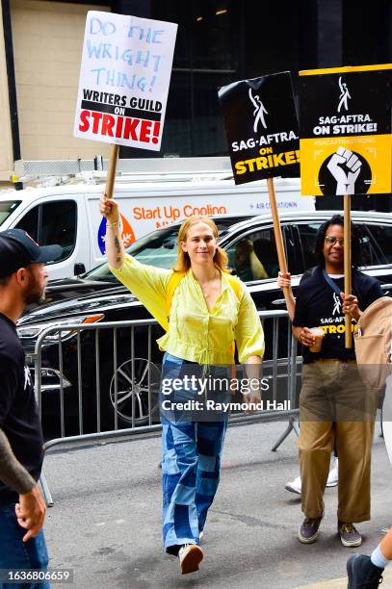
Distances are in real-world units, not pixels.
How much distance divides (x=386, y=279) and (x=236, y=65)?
39.0 feet

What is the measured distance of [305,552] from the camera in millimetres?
4855

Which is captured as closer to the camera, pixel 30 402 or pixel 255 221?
pixel 30 402

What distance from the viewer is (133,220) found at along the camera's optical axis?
393 inches

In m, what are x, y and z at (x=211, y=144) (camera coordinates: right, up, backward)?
(0.35, 3.37, -19.36)

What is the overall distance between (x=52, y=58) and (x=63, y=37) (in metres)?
0.49

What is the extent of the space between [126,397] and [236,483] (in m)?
1.41

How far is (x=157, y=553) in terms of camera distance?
15.9ft

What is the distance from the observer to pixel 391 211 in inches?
788

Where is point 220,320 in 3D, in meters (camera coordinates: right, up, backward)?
(0.13, -0.14, -4.62)

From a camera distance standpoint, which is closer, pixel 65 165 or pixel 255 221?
pixel 255 221

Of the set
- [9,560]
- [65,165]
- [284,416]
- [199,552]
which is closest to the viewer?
[9,560]

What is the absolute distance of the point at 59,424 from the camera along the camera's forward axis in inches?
301

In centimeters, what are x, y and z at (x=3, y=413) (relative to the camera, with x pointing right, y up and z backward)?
(-66, -41, -297)

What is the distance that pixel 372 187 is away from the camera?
212 inches

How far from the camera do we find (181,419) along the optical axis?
4.59 m

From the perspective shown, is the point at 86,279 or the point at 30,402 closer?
the point at 30,402

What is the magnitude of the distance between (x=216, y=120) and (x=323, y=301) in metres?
14.9

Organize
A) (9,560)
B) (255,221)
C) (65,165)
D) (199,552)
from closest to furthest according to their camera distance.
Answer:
1. (9,560)
2. (199,552)
3. (255,221)
4. (65,165)

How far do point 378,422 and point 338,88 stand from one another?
3478 mm

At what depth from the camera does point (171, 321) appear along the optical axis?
4.66m

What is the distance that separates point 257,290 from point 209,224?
346cm

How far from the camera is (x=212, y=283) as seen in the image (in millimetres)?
4766
